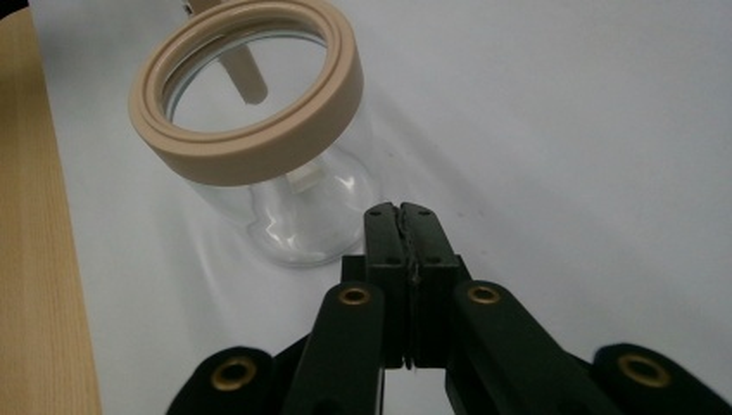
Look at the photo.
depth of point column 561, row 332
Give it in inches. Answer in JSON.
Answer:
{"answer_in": 6.1}
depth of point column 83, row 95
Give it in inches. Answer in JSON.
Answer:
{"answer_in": 11.1}
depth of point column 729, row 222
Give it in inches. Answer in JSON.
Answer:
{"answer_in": 6.6}
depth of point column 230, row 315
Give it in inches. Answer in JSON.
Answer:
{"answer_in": 7.1}
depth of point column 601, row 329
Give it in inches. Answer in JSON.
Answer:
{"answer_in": 6.1}
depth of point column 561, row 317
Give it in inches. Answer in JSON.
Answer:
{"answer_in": 6.3}
